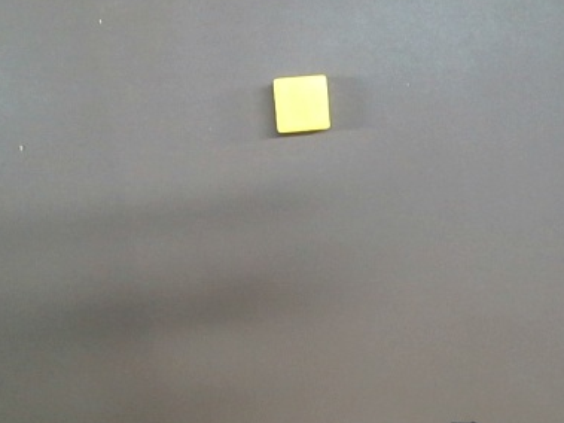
Input: What does the yellow block measure across? Give it in centimeters.
Output: approximately 4.9 cm
Input: Camera distance of the yellow block? Give it in centimeters.
Output: approximately 54.4 cm
